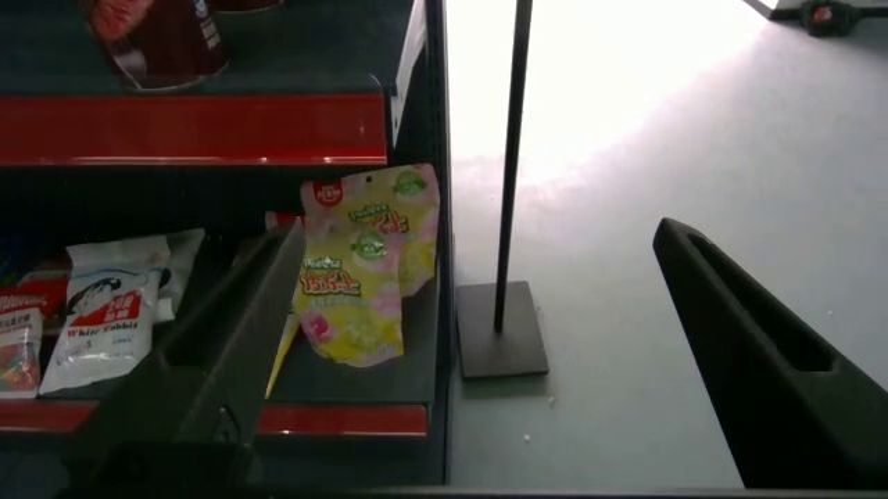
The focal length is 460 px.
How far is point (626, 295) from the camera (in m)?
1.343
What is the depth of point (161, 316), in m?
0.644
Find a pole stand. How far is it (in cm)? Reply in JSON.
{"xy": [501, 354], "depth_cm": 117.2}
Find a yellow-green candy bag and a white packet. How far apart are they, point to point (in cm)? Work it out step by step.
Yellow-green candy bag: at (347, 304), depth ≈ 54.5 cm
White packet: at (103, 345), depth ≈ 60.9 cm
Difference across the image ≈ 34.6 cm
Depth difference = 60.9 - 54.5 = 6.4 cm
Straight-line distance = √(difference across the image² + depth difference²) = √(34.6² + 6.4²) = 35.2 cm
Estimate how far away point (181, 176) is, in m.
0.691
